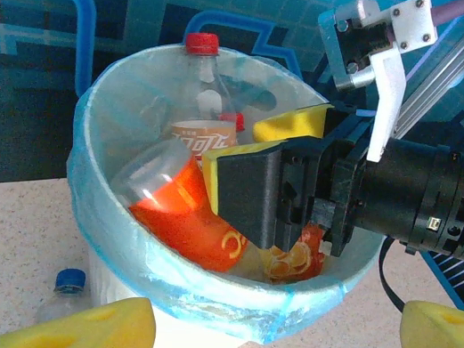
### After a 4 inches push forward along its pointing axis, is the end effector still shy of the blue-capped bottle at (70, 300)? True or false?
True.

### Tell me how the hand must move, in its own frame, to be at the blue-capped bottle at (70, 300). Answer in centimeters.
23.4 left, then 21.5 down, then 21.9 forward

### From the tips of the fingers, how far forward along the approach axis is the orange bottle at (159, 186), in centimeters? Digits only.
11.8

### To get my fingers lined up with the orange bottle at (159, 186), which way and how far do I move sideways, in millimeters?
71 left

